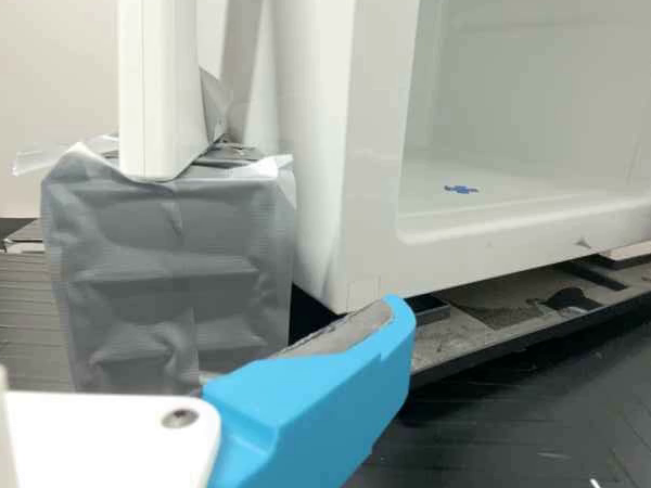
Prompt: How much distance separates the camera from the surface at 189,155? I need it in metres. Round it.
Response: The surface at 189,155 sits about 0.19 metres away.

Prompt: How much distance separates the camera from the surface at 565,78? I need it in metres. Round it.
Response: The surface at 565,78 sits about 0.38 metres away.

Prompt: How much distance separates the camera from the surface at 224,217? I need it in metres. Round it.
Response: The surface at 224,217 sits about 0.19 metres away.

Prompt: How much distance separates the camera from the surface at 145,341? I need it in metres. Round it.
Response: The surface at 145,341 sits about 0.20 metres away.

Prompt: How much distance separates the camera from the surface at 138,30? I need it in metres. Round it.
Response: The surface at 138,30 sits about 0.17 metres away.

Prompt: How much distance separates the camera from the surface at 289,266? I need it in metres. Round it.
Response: The surface at 289,266 sits about 0.20 metres away.

